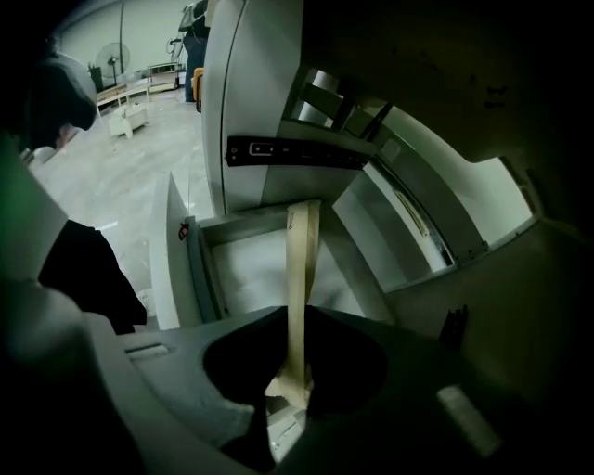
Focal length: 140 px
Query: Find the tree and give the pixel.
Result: I can't spot any tree.
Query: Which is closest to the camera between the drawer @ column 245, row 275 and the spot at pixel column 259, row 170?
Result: the spot at pixel column 259, row 170
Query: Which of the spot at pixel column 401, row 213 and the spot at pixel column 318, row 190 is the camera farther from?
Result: the spot at pixel column 401, row 213
